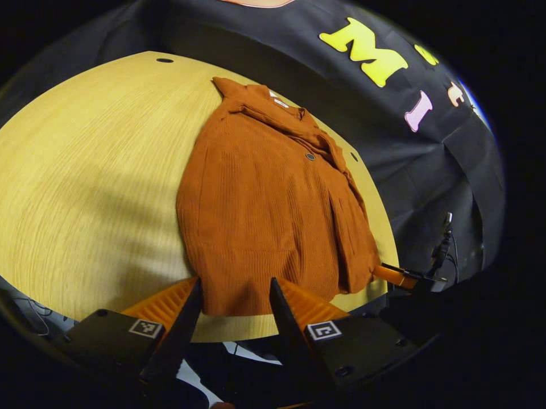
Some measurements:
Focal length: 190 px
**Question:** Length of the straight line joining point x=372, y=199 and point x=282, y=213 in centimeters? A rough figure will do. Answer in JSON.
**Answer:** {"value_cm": 49}

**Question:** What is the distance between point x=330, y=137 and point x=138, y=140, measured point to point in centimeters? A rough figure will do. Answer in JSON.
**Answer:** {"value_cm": 44}

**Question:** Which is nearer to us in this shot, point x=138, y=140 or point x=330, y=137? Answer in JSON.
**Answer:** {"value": "point x=138, y=140"}

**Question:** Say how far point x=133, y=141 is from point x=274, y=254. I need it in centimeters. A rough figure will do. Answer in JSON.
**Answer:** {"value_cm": 20}

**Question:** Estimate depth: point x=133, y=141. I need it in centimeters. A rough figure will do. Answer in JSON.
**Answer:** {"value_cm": 14}

